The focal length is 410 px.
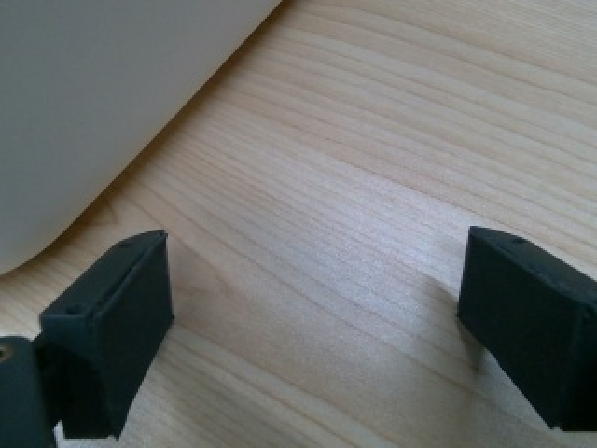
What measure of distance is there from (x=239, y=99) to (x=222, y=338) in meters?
0.089

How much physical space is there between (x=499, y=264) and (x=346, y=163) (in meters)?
0.069

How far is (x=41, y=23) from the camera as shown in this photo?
8.7 cm

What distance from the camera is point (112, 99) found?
0.113 metres

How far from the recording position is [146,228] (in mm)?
132

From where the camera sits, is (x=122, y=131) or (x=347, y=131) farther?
(x=347, y=131)

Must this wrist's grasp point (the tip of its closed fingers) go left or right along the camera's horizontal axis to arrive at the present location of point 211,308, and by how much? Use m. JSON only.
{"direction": "left", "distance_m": 0.030}

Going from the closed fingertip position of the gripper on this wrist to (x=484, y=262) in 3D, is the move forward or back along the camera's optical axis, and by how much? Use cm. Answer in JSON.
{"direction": "back", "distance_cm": 2.7}

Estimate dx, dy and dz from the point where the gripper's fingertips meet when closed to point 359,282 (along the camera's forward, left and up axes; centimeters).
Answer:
(1.0, -1.4, -1.1)

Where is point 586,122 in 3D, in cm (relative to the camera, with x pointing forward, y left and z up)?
(14.6, -10.2, 3.6)

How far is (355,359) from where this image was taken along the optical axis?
113mm

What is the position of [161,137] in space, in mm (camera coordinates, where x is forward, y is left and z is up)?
(148, 51, 32)

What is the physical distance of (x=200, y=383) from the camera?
11.0 centimetres

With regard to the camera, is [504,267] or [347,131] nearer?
[504,267]

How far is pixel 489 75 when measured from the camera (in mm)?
157

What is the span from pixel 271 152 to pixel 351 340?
6.9cm

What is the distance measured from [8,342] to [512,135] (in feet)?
0.502

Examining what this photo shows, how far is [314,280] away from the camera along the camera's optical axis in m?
0.123

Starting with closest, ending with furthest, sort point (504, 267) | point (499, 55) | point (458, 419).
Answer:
point (504, 267) < point (458, 419) < point (499, 55)

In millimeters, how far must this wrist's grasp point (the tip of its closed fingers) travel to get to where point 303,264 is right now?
14

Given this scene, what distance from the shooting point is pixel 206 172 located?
14.0 cm

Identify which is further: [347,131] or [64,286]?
[347,131]

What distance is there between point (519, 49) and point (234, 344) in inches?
6.15

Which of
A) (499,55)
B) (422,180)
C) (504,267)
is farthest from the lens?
(499,55)

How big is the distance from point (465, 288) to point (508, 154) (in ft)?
0.217

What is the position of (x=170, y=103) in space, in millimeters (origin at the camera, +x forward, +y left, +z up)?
(134, 43, 40)

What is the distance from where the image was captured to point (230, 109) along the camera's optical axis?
0.498ft
